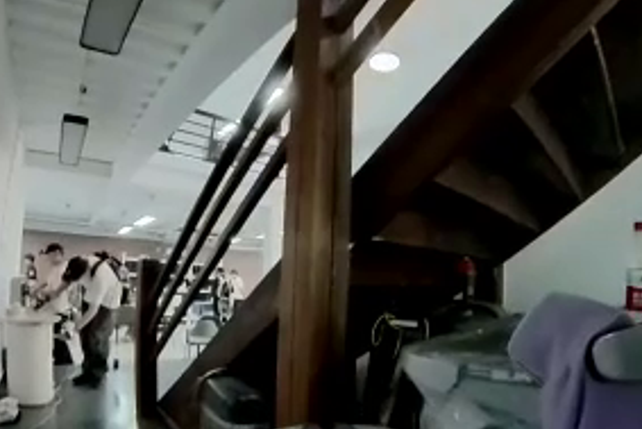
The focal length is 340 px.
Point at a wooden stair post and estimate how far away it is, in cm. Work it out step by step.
Position in the image: (314, 391)
Opposite edges: (286, 193), (350, 194)
Apparent size = √((350 − 286)² + (194 − 193)²) = 64 px
Real size ≈ 19.0 cm
Distance from the camera = focal length × real size ÷ apparent size = 340 × 19.0 ÷ 64 = 100.9 cm
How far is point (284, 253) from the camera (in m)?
1.03
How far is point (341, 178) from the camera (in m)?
1.01
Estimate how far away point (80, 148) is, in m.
2.45
